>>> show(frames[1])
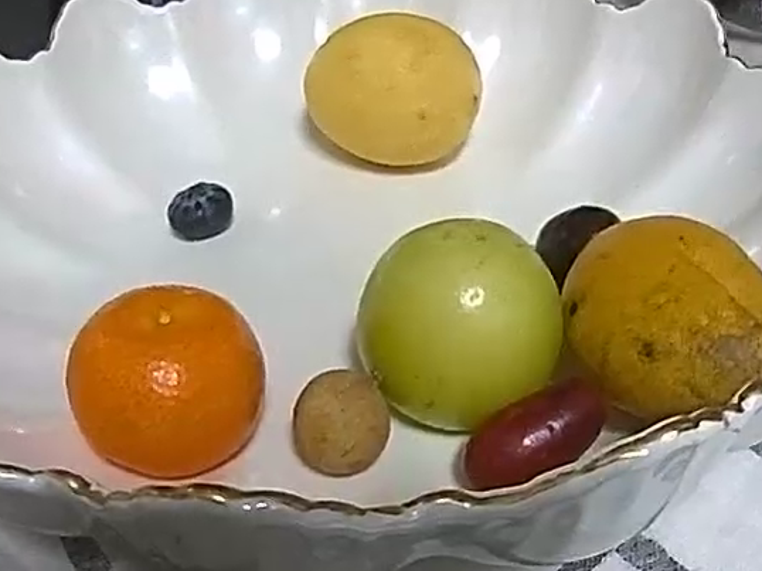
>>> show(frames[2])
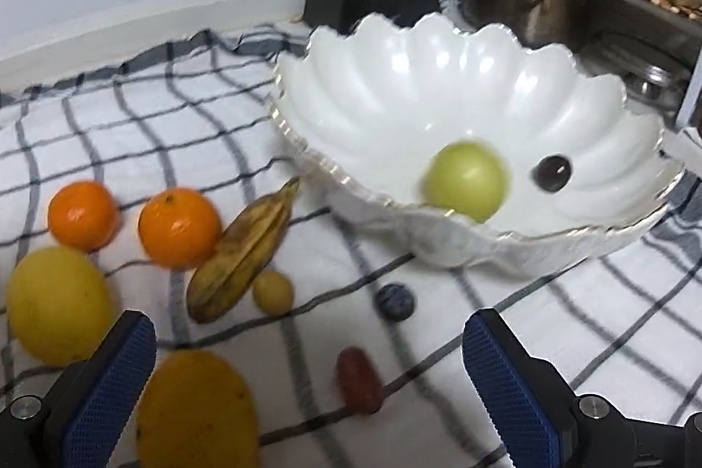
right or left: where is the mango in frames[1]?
Right.
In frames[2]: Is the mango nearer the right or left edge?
Left.
